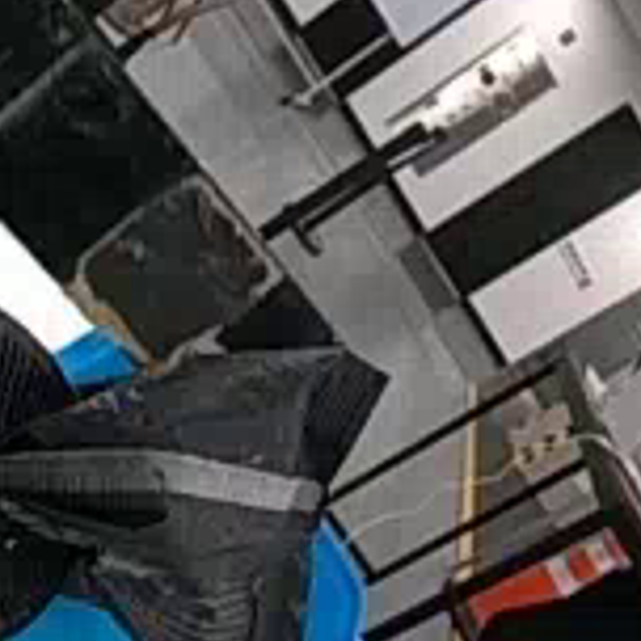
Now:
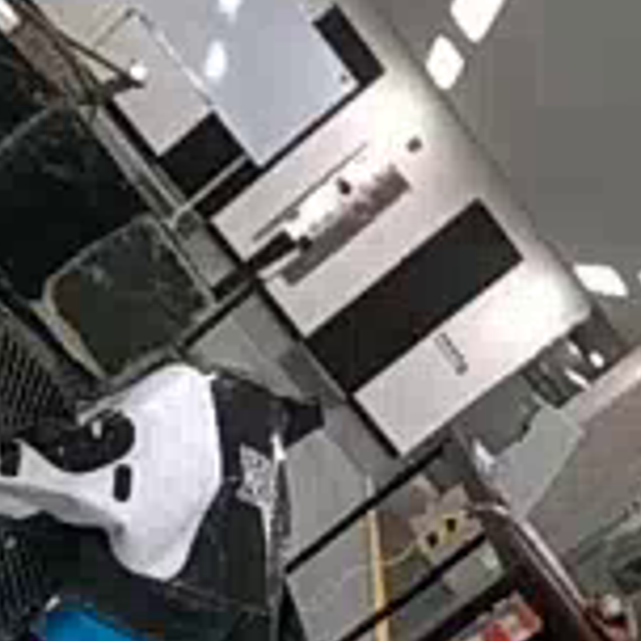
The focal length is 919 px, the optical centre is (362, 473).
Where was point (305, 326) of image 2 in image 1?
[429, 221]
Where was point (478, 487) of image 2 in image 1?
[585, 415]
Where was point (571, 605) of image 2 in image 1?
out of view
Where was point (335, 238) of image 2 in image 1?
[471, 130]
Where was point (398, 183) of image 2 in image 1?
[544, 78]
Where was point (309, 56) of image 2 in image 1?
out of view
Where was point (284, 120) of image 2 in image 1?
out of view
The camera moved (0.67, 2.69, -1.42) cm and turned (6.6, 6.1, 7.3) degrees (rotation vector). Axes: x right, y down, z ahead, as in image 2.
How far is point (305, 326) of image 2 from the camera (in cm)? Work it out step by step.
Match in image 1: (429, 221)
Lens distortion: small
Corrected for the turn = (429, 221) rotated by (-6.6, -6.1, -7.3) degrees = (306, 332)
Parallax in y = 332 − 326 = 6 px, too small to triangulate
Depth ≈ 603.3 cm
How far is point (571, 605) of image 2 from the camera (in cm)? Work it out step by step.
Match in image 1: out of view, so can't triangulate
Depth ≈ 170.3 cm
